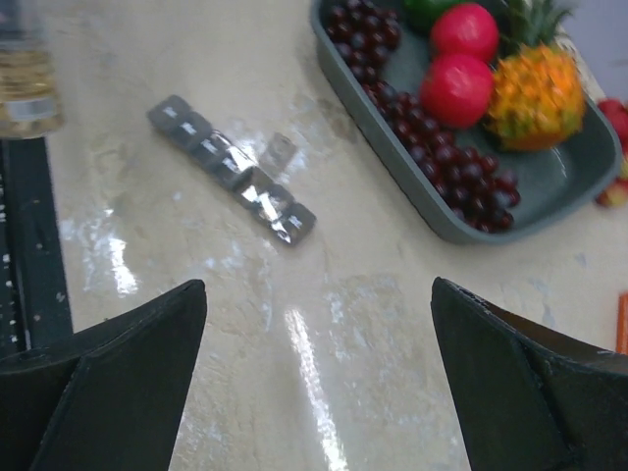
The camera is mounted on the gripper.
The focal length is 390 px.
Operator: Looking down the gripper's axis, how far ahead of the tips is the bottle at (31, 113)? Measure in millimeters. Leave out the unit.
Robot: 103
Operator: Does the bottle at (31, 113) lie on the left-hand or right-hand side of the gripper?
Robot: left
